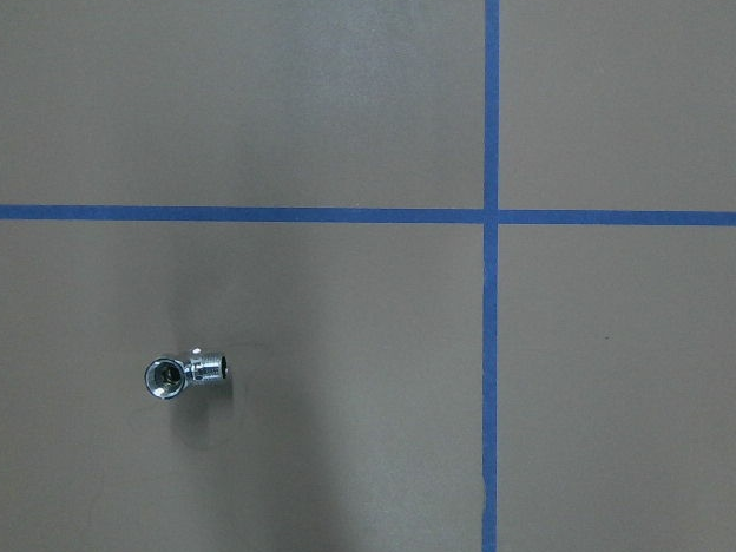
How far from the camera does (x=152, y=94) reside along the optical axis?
0.38 metres

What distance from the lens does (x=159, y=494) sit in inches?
14.86

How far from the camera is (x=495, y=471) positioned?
380 mm

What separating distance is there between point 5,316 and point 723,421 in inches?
20.00

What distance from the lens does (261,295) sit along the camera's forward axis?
0.38 meters

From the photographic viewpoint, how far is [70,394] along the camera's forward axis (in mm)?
377

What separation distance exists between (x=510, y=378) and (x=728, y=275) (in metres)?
0.17

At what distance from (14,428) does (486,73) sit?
0.41m

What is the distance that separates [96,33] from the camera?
378mm

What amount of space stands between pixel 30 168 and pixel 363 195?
0.764 ft

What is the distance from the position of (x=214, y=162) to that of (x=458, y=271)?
187 mm

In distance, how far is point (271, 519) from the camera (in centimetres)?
37.8

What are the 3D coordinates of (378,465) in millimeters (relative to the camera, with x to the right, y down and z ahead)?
(7, 132, 379)

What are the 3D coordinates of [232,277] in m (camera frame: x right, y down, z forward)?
(-0.094, 0.001, 0.379)

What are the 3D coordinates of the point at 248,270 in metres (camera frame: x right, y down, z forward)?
(-0.083, -0.004, 0.379)

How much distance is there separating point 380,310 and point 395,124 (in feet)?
0.43

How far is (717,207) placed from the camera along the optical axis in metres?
0.38

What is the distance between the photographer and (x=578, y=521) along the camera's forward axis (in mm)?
381
